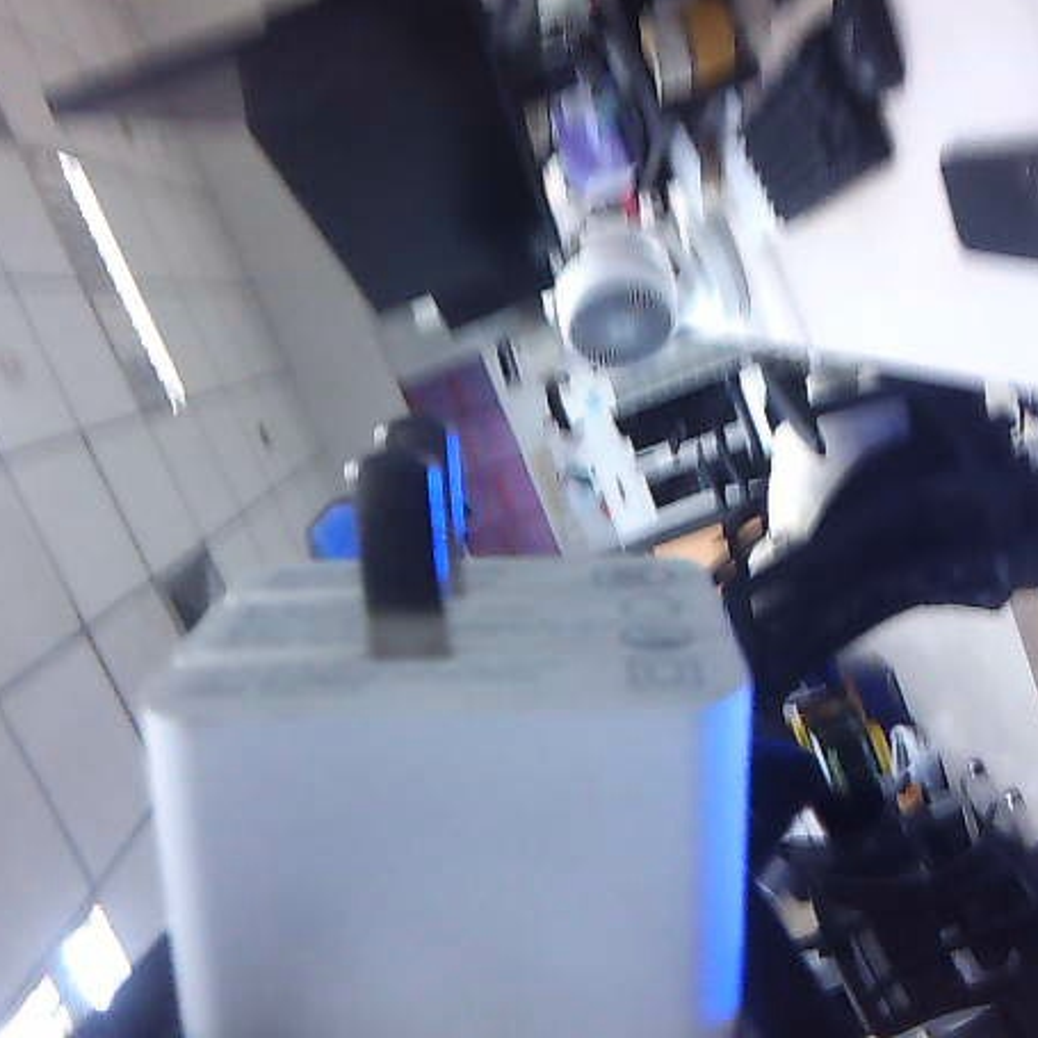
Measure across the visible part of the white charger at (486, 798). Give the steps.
Physical size ≈ 4.5 cm
Edge pixels: (156, 798), (744, 798)
Size in pixels = 744 − 156 = 588 px
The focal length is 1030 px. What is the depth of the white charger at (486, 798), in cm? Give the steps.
Depth = focal length × physical size ÷ size in pixels = 1030 × 4.5 ÷ 588 = 7.9 cm
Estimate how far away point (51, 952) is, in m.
2.674
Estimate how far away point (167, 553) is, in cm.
381.0
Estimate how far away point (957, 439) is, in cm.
178.6
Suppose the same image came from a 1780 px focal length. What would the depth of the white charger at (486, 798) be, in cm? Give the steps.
Depth = focal length × physical size ÷ size in pixels = 1780 × 4.5 ÷ 588 = 13.6 cm
